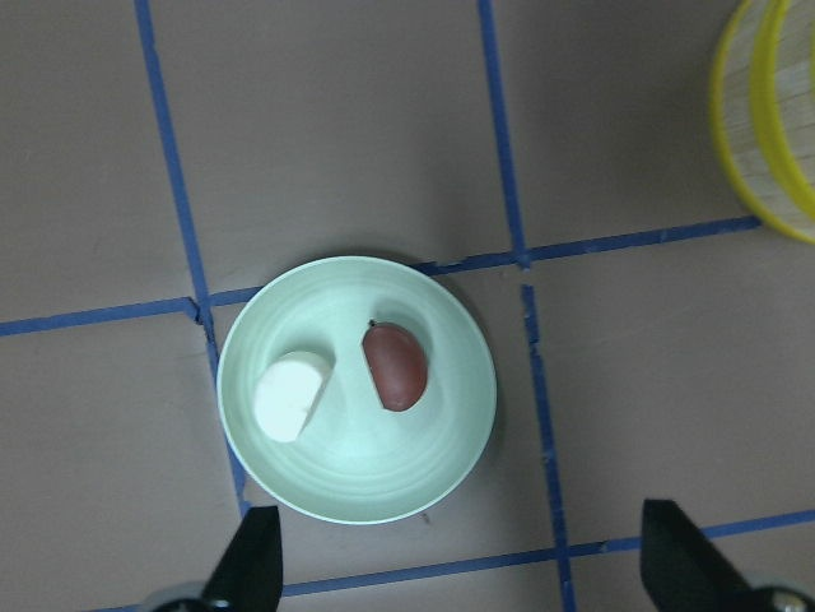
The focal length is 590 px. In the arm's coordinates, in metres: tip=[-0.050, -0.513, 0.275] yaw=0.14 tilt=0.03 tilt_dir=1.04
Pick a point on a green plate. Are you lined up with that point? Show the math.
Green plate: at (363, 464)
Where the gripper would land: (425, 356)
Error right in the image ~ -0.049 m
Error up in the image ~ -0.088 m
Image right, in the arm's axes = (cos(yaw), sin(yaw)) = (cos(0.14), sin(0.14)) = (0.990, 0.140)
Image up, in the arm's axes = (-sin(yaw), cos(yaw)) = (-0.140, 0.990)
Move = error right * image right + error up * image up = -0.049 * (0.990, 0.140) + (-0.088) * (-0.140, 0.990) = (-0.036, -0.094) m
Target = tip + move = (-0.050, -0.513) + (-0.036, -0.094) = (-0.086, -0.607) m
Distance to move = sqrt((-0.036)**2 + (-0.094)**2) = 0.101 m
Lined up (within 0.02 m)? 0.101 >= 0.02, so no
